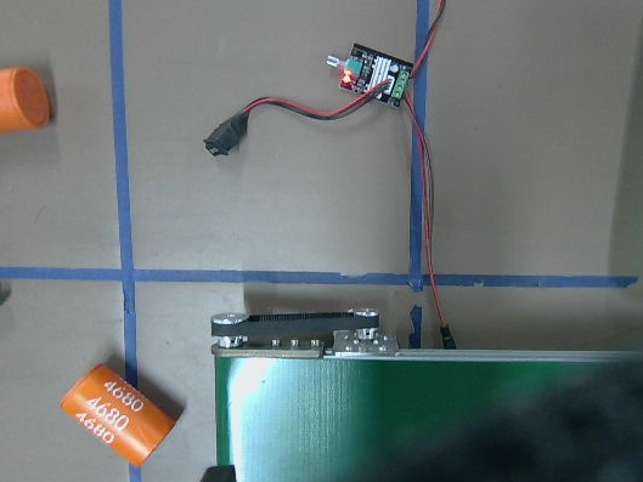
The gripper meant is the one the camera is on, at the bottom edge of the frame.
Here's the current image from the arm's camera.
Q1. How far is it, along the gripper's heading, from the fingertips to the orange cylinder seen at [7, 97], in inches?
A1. approximately 11.1 inches

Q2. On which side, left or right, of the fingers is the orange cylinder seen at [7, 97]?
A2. left

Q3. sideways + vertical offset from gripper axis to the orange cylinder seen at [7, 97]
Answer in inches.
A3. 11.0 inches left and 6.4 inches up

